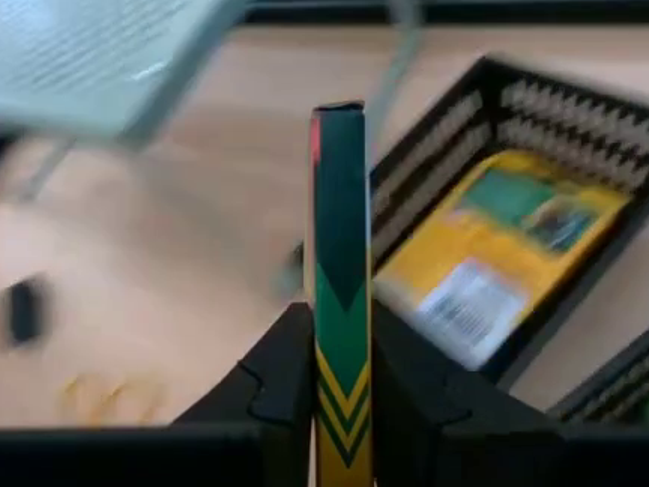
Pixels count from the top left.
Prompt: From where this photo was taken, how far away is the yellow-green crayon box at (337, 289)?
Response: 0.079 m

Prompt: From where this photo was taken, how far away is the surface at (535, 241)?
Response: 0.249 m

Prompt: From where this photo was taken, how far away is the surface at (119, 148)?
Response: 0.177 m

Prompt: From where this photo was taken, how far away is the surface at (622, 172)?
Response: 0.244 m

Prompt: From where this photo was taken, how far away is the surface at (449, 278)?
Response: 0.253 m

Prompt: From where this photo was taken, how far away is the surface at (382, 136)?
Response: 0.336 m

